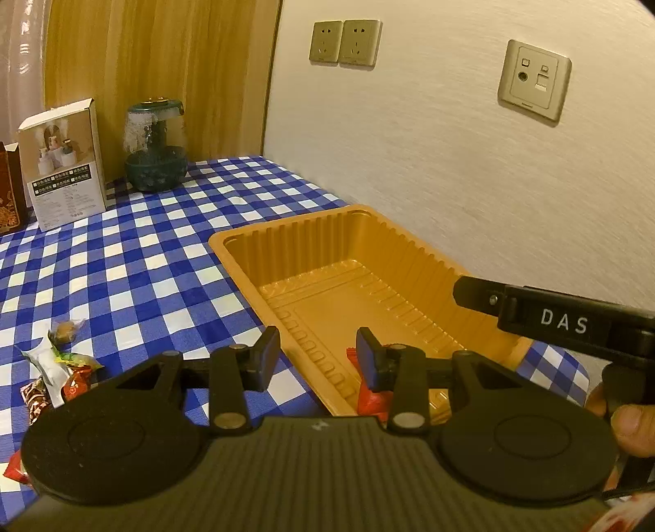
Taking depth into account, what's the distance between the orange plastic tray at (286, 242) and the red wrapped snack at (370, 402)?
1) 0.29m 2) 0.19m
2)
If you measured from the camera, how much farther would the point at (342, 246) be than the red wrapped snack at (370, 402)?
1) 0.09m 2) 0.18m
2)
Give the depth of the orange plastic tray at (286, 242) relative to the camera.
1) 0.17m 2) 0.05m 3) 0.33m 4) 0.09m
3)
